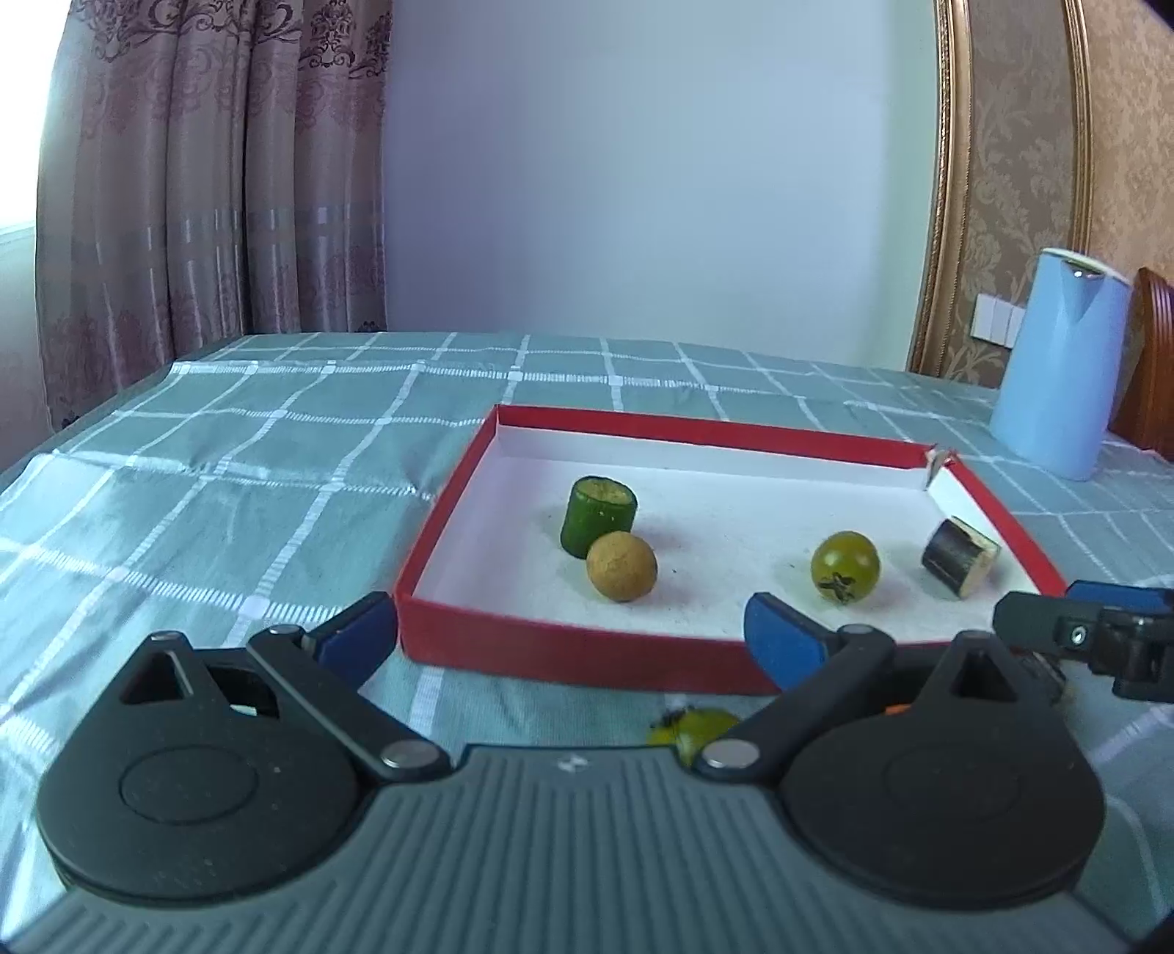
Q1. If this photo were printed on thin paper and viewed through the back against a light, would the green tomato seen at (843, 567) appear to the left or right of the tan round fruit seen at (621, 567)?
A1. left

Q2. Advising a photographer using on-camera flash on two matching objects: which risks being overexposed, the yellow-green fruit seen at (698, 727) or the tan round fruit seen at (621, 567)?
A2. the yellow-green fruit

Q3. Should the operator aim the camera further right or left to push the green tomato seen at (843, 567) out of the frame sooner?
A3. left

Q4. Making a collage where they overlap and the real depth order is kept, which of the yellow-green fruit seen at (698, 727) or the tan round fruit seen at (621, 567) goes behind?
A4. the tan round fruit

